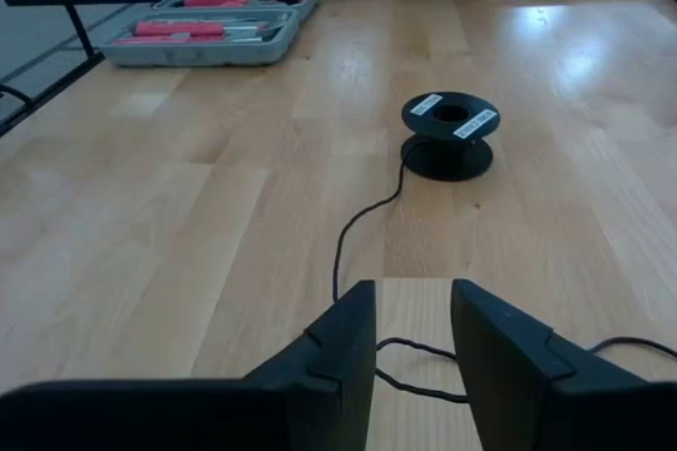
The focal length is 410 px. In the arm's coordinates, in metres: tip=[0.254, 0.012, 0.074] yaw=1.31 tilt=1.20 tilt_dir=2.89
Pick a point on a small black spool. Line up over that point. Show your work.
Small black spool: at (453, 134)
Spot straight below the gripper: (405, 430)
Offset right in the image ≈ 0.038 m
Offset up in the image ≈ 0.169 m
Image right, in the arm's axes = (cos(yaw), sin(yaw)) = (cos(1.31), sin(1.31)) = (0.258, 0.966)
Image up, in the arm's axes = (-sin(yaw), cos(yaw)) = (-0.966, 0.258)
Move = offset right * image right + offset up * image up = 0.038 * (0.258, 0.966) + 0.169 * (-0.966, 0.258) = (-0.153, 0.080) m
Target = tip + move = (0.254, 0.012) + (-0.153, 0.080) = (0.101, 0.092) m
Distance to move = sqrt((-0.153)^2 + 0.080^2) = 0.173 m
Already lined up (within 0.02 m)? 0.173 >= 0.02, so no
